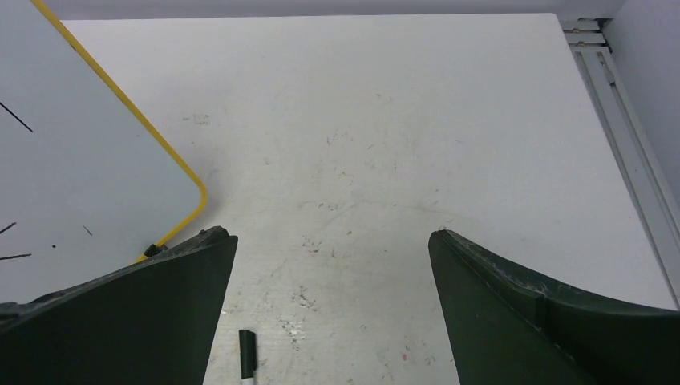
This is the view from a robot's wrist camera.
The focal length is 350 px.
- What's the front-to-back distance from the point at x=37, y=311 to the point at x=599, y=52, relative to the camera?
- 46 cm
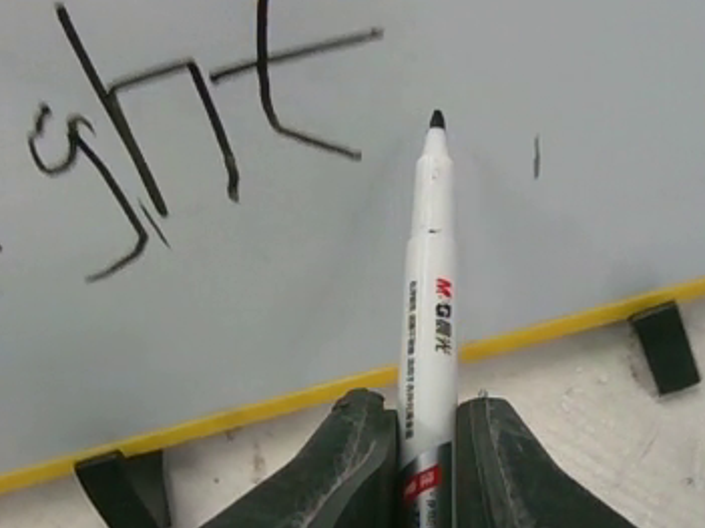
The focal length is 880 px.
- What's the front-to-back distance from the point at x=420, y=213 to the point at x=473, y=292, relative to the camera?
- 6 cm
